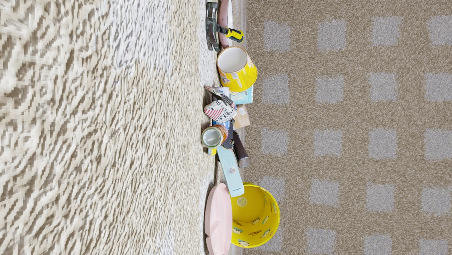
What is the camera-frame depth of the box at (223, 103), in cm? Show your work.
Edges: (203, 86), (236, 112)
True size parallel to the image plane ~ 11.8 cm
Size in pixels = sqrt((236 - 203)**2 + (112 - 86)**2) = 42 px
Focal length ~ 320 px
Distance from the camera = focal length * true size / size in pixels = 320 * 11.8 / 42 = 89.9 cm
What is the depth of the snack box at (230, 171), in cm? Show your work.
Edges: (221, 145), (236, 196)
True size parallel to the image plane ~ 18.0 cm
Size in pixels = sqrt((236 - 221)**2 + (196 - 145)**2) = 53 px
Distance from the camera = focal length * true size / size in pixels = 320 * 18.0 / 53 = 108.7 cm
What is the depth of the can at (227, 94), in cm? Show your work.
Edges: (221, 86), (220, 123)
True size parallel to the image plane ~ 11.5 cm
Size in pixels = sqrt((221 - 220)**2 + (123 - 86)**2) = 37 px
Distance from the camera = focal length * true size / size in pixels = 320 * 11.5 / 37 = 99.5 cm
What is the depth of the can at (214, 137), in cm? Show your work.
Edges: (201, 136), (227, 136)
True size parallel to the image plane ~ 7.4 cm
Size in pixels = 227 - 201 = 26 px
Distance from the camera = focal length * true size / size in pixels = 320 * 7.4 / 26 = 91.1 cm
